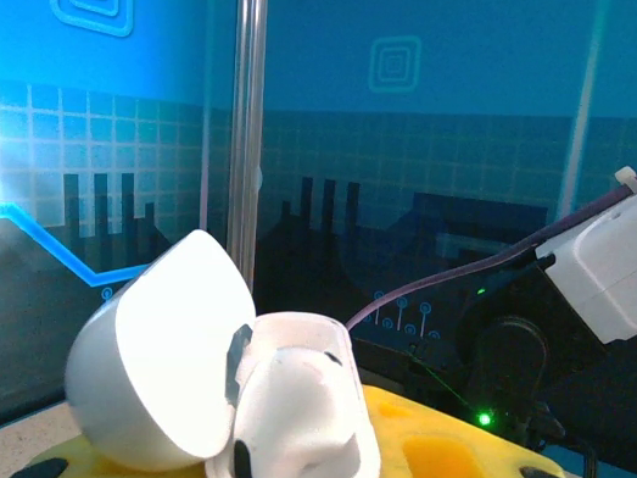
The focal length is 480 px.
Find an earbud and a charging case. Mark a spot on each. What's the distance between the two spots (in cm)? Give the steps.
Earbud: pixel (297, 417), depth: about 6.9 cm
Charging case: pixel (165, 359), depth: about 6.5 cm
Offset across the image: about 2.1 cm
Depth offset = 6.9 - 6.5 = 0.4 cm
Straight-line distance = sqrt(offset across the image^2 + depth offset^2) = sqrt(2.1^2 + 0.4^2) = 2.1 cm
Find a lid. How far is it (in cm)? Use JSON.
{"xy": [183, 312], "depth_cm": 7.5}
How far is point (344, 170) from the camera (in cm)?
74.5
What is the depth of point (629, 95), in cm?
52.6
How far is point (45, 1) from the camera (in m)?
0.55
